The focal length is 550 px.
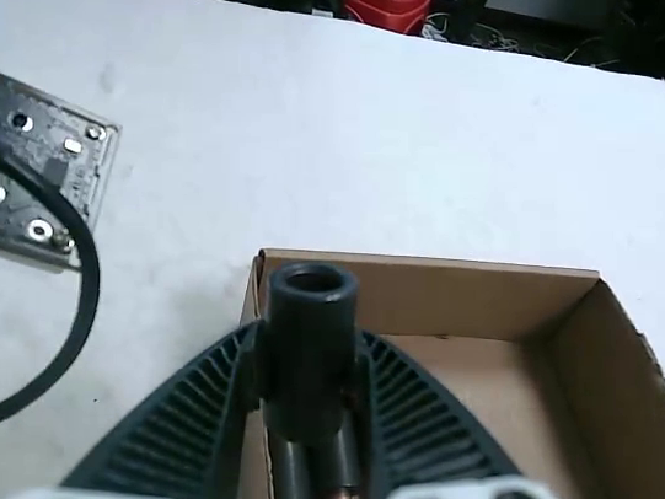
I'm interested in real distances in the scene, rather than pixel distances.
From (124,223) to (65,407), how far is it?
94 millimetres

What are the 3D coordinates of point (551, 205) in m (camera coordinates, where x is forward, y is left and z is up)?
(0.369, -0.145, 0.029)

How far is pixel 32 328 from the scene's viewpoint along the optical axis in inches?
8.66

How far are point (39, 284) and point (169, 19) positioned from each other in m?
0.25

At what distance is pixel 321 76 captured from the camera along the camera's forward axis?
1.331 feet

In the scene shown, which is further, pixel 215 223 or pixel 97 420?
pixel 215 223

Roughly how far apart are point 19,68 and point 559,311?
0.33 metres

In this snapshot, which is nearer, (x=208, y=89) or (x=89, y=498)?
(x=89, y=498)

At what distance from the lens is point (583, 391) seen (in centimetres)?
26.0

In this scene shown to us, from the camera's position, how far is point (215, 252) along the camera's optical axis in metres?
0.27

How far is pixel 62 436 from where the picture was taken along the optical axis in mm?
197

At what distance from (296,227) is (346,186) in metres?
0.05

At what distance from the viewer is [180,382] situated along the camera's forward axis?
107 millimetres

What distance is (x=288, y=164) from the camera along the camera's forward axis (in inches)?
12.89

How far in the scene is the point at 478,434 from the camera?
0.302 feet

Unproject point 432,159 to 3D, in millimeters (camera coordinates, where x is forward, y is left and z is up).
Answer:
(370, -66, 60)

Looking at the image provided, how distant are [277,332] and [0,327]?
0.495 feet

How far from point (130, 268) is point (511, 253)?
0.692ft

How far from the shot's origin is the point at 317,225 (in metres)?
0.30

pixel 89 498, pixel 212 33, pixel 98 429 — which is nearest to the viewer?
pixel 89 498

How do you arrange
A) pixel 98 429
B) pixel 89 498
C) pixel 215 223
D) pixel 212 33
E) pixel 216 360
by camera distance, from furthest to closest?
pixel 212 33
pixel 215 223
pixel 98 429
pixel 216 360
pixel 89 498

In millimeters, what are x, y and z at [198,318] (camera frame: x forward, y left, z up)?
(242, 59, -30)
